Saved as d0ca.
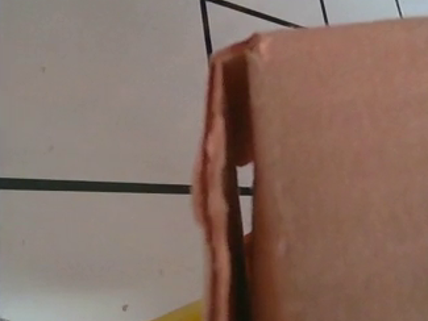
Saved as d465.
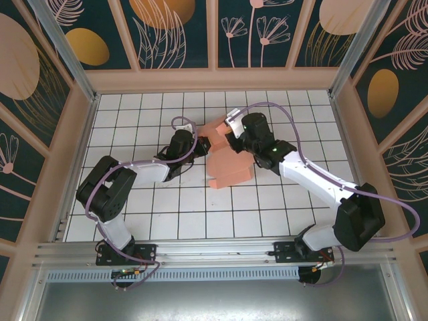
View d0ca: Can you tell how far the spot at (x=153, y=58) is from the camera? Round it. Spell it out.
twenty-three centimetres

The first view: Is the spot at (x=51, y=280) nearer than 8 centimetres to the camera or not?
no

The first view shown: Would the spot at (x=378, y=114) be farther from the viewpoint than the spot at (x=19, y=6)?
no

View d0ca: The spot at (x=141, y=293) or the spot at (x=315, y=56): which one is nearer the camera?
the spot at (x=315, y=56)

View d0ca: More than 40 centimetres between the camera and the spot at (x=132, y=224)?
no

